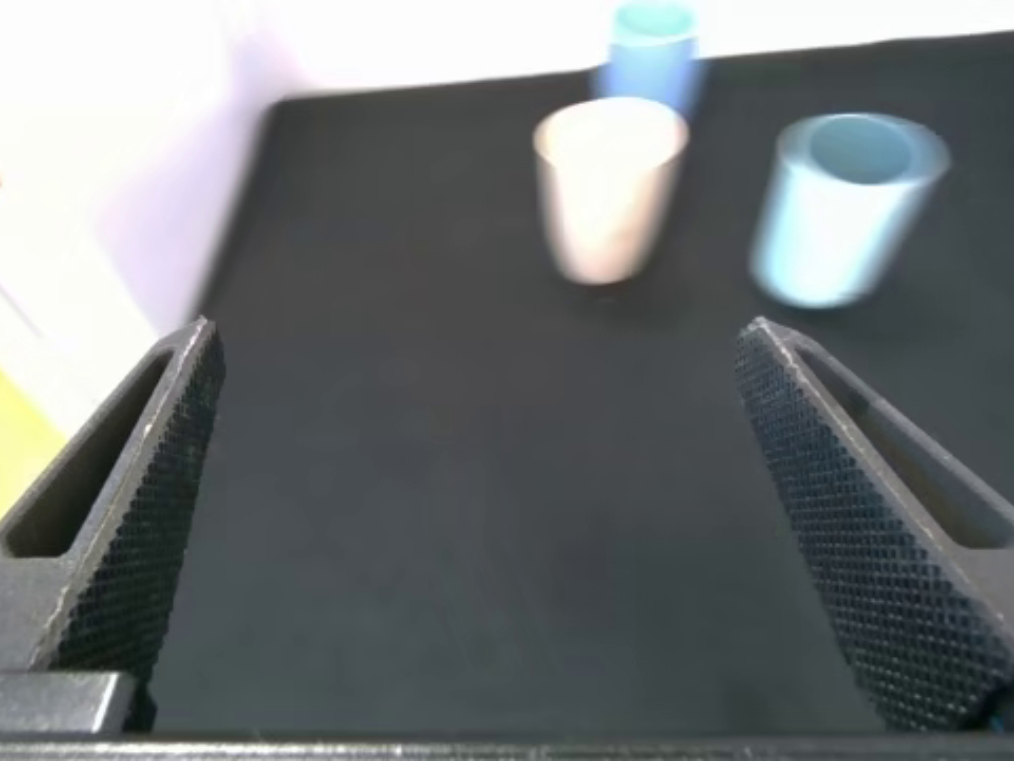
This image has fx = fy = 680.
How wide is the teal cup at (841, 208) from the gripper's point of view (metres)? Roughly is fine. 0.08
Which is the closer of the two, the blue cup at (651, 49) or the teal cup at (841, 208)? teal cup
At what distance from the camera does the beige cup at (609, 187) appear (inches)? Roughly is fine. 16
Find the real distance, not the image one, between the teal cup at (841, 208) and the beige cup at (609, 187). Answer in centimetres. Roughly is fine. 13
